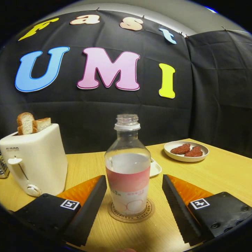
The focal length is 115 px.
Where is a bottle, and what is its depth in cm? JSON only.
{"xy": [127, 168], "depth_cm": 12.3}
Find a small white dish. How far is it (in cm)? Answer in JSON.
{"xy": [155, 168], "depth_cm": 35.8}
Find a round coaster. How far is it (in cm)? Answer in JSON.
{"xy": [130, 214], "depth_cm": 14.9}
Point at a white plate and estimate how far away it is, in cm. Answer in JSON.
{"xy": [186, 156], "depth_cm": 42.1}
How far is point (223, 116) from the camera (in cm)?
79.8
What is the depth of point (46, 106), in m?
0.406
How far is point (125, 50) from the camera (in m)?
0.542
